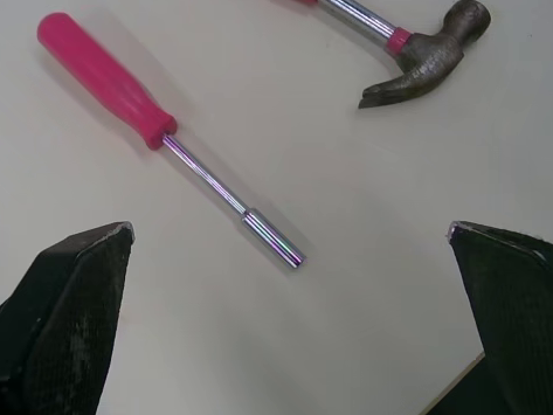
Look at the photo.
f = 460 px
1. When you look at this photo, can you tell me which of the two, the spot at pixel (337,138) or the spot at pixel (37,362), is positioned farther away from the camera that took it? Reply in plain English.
The spot at pixel (337,138) is deeper.
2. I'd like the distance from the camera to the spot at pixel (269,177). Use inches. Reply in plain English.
Close to 8.6 inches.
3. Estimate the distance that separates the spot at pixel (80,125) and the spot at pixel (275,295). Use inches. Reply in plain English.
roughly 5.3 inches
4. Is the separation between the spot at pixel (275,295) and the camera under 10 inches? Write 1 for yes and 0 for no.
1
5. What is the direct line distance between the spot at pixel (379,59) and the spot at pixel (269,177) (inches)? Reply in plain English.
~3.3 inches
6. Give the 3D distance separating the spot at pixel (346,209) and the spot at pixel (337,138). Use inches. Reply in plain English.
It's about 1.4 inches.
